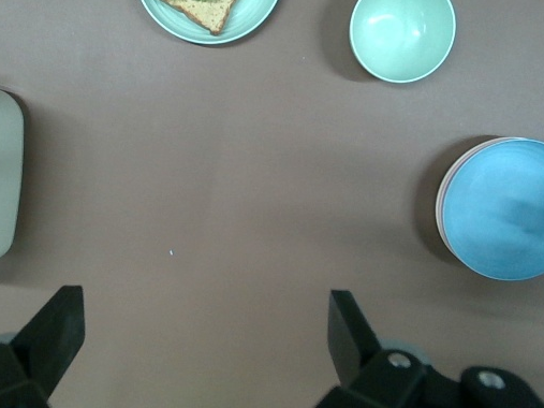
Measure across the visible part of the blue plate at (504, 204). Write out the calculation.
Physical size: about 20.3 cm
Edge pixels: (504, 139), (504, 279)
Size in pixels = 279 - 139 = 140 px
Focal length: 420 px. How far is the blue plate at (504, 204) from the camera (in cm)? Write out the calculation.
Depth = focal length * physical size / size in pixels = 420 * 20.3 / 140 = 60.9 cm
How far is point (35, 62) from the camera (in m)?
0.57
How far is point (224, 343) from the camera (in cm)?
63.6
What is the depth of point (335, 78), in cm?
58.1
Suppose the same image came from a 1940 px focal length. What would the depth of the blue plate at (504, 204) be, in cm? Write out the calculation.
Depth = focal length * physical size / size in pixels = 1940 * 20.3 / 140 = 281.3 cm
